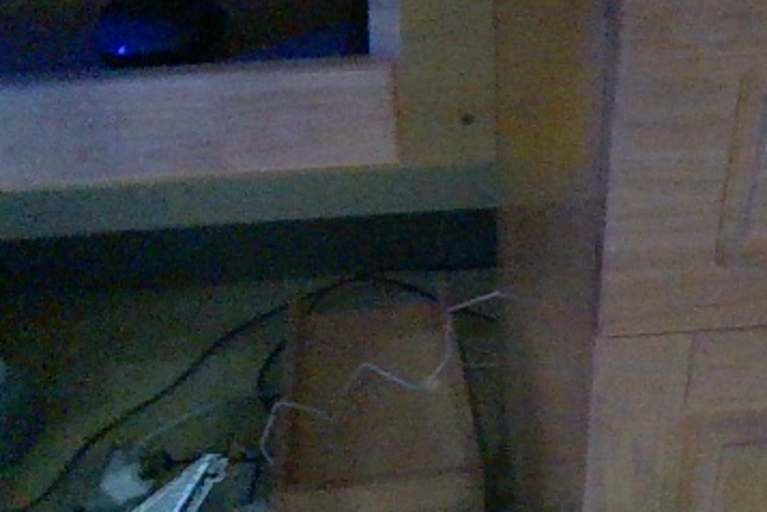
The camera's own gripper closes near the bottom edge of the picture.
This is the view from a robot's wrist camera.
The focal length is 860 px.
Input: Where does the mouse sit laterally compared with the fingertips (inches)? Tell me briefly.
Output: Roughly 7 in to the left for the mouse.
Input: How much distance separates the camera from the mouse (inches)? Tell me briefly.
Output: Roughly 15 in from the viewpoint.
